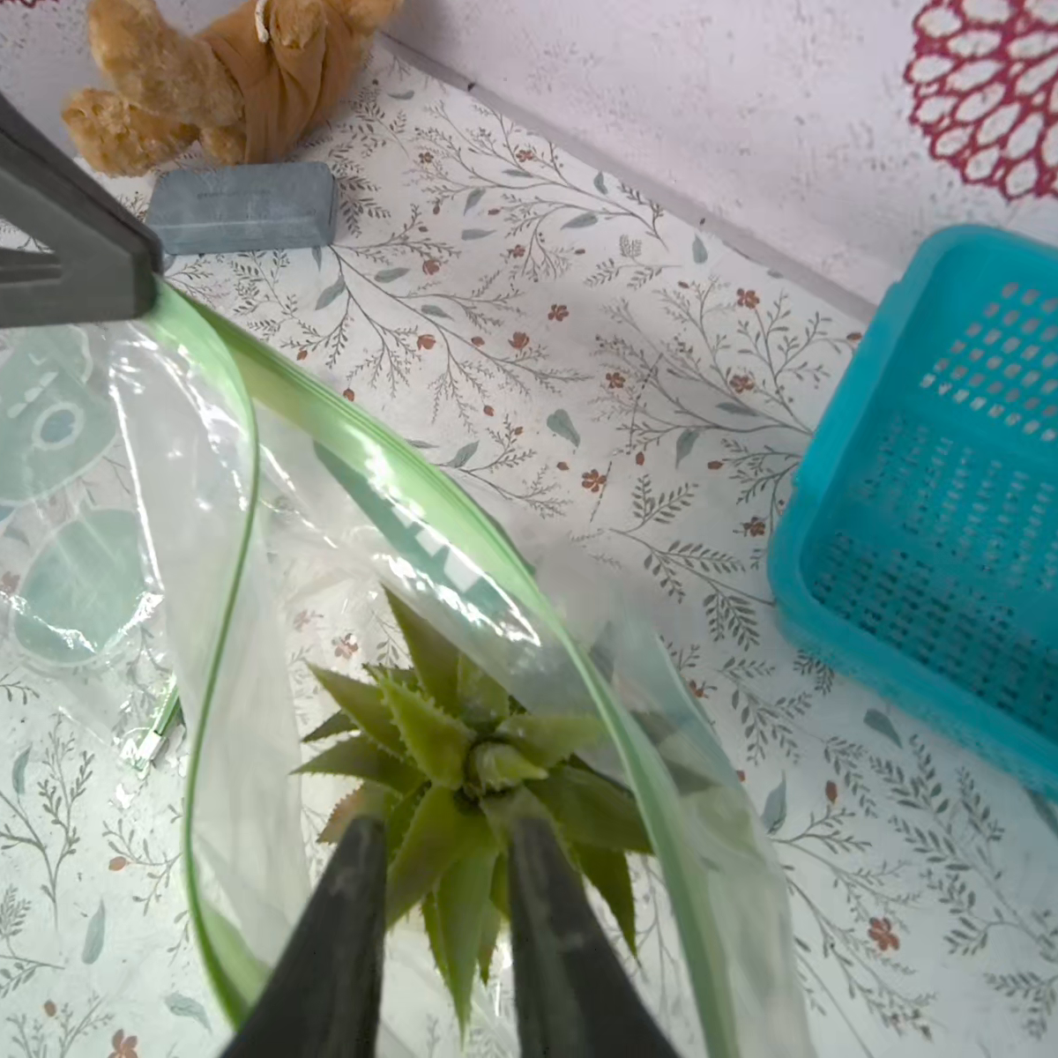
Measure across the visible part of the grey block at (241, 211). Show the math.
Real size ≈ 7.2 cm
Edges: (239, 166), (244, 250)
Size in the image = sqrt((244 - 239)^2 + (250 - 166)^2) = 84 px
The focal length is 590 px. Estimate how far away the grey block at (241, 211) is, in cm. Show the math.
Depth = focal length * real size / size in the image = 590 * 7.2 / 84 = 50.6 cm
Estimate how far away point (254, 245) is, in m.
0.529
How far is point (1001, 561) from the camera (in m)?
0.372
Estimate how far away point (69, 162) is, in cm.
11.8
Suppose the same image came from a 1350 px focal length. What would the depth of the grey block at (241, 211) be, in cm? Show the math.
Depth = focal length * real size / size in the image = 1350 * 7.2 / 84 = 115.7 cm
